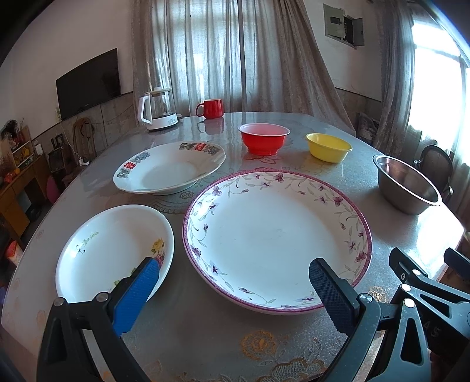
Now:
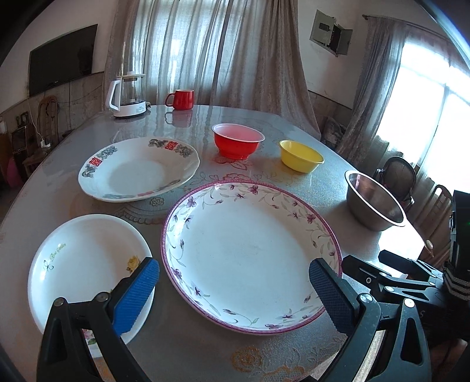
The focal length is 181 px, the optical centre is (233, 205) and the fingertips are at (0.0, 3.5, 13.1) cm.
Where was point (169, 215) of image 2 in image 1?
[194, 201]
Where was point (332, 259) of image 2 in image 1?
[361, 239]
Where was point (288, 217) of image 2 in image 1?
[314, 201]
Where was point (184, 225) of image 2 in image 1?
[209, 211]
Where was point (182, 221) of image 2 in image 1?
[207, 207]
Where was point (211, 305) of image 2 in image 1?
[227, 282]
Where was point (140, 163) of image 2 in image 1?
[172, 165]
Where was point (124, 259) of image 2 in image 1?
[150, 242]
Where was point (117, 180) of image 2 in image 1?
[150, 179]
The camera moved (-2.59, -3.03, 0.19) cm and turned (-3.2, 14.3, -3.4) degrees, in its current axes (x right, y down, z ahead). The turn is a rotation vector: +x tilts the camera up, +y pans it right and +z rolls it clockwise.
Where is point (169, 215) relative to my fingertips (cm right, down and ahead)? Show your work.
Match in image 1: (194, 201)
Lens distortion: small
With the camera's turn undone = (194, 201) rotated by (3.2, -14.3, 3.4) degrees = (143, 186)
Disparity in y = 186 - 215 = -29 px
Pixels from centre = 186 - 205 = -19 px
Depth = (focal length * move down - pixels from centre * move ahead) / disparity = (181 * (-3.03) - (-19) * 0.19) / (-29) = (-548.43 - (-3.61)) / (-29) = -544.82 / (-29) = 18.8 cm
Right of the camera: about -6.9 cm
Down from the camera: about 1.1 cm
From the fingertips = (right, down, depth) - fingertips = (-6.9, 1.1, 18.8) - (0.0, 3.5, 13.1) = (-6.9, -2.4, 5.7) cm
Between the fingers? no
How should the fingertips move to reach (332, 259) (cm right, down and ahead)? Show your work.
Match in image 1: (361, 239)
Lens distortion: too large to triangulate
Estimated depth: about 18.8 cm
Right of the camera: about 12.1 cm
Down from the camera: about 6.5 cm
From the fingertips = (right, down, depth) - fingertips = (12.1, 6.5, 18.8) - (0.0, 3.5, 13.1) = (12.1, 3.0, 5.7) cm
Between the fingers? no
